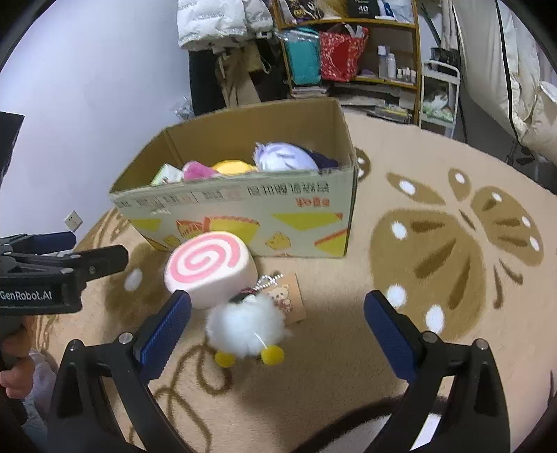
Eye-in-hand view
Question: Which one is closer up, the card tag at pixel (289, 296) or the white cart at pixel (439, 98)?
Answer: card tag

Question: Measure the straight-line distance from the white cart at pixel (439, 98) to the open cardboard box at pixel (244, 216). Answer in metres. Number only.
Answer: 1.143

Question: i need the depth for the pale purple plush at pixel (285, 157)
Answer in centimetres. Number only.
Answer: 17.7

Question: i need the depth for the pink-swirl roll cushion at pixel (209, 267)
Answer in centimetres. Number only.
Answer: 17.0

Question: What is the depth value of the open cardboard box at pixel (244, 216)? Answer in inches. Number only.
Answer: 6.9

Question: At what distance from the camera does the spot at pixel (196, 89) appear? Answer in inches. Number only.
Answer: 35.9

